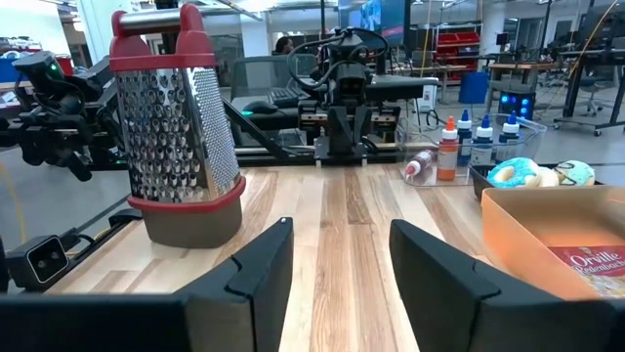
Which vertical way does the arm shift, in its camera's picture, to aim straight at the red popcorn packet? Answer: down
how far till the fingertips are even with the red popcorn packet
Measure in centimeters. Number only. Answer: 19.9
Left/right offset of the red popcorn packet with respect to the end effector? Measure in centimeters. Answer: right: 30.5
